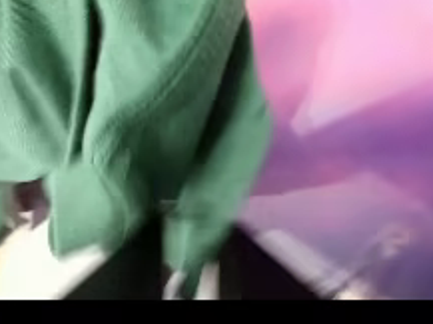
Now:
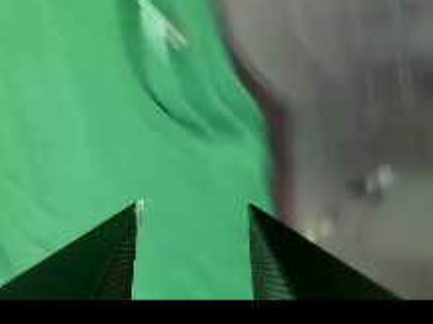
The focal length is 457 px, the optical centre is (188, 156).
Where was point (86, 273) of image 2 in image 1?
on the gripper
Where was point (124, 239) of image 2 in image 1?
on the gripper
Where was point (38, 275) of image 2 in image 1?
on the gripper
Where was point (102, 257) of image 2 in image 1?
on the gripper
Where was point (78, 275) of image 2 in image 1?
on the gripper
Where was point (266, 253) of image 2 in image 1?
on the gripper
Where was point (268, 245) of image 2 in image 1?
on the gripper
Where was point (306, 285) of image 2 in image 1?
on the gripper
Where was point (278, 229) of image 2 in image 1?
on the gripper
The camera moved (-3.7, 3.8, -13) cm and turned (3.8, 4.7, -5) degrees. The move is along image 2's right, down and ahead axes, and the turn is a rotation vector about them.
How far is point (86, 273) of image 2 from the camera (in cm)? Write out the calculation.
Match in image 1: it moves with the camera, so can't triangulate
Estimated depth ≈ 13.1 cm
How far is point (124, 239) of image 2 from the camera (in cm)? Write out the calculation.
Match in image 1: it moves with the camera, so can't triangulate
Estimated depth ≈ 16.5 cm
